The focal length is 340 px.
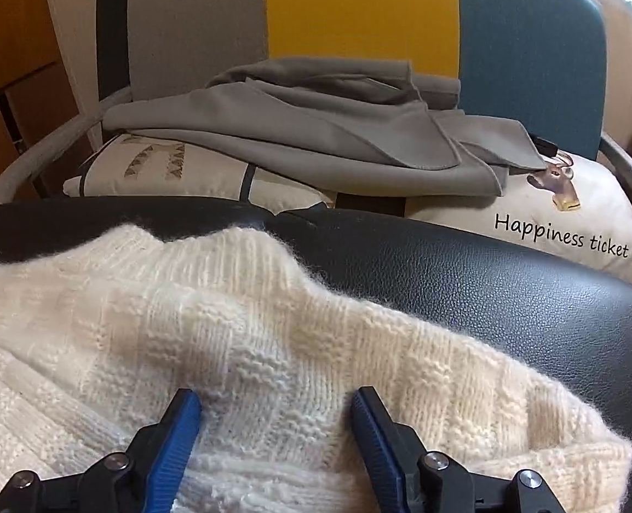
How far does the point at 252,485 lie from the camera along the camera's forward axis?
0.291 ft

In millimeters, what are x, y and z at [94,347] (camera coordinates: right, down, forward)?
(-96, 37, 120)

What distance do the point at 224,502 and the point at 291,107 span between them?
523mm

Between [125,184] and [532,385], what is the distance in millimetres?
562

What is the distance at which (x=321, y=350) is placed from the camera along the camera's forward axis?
0.408ft

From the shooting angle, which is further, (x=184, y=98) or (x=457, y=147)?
(x=184, y=98)

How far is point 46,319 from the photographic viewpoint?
0.127 m

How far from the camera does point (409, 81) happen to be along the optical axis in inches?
19.26

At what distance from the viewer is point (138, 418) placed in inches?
4.00

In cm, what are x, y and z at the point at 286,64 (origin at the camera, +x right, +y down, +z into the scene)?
(-4.2, -35.7, 54.7)

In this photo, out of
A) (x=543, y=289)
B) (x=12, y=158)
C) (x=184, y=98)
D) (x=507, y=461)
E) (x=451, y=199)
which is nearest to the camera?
(x=507, y=461)

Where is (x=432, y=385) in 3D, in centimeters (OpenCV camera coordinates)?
(4.4, 4.5, 11.1)

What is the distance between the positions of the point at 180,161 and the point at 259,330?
437 mm

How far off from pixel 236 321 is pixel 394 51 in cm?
63.5

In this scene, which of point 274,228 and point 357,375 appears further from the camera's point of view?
point 274,228

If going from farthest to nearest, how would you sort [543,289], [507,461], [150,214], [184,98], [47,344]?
[184,98] > [150,214] > [543,289] > [47,344] > [507,461]

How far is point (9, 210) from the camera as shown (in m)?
0.277

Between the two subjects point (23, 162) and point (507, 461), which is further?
point (23, 162)

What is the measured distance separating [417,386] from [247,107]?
50.5 cm

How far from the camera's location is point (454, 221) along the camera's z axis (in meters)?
0.435

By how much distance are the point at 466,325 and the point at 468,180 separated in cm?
29.9

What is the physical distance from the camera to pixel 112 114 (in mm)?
594

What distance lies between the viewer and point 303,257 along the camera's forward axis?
19.6cm
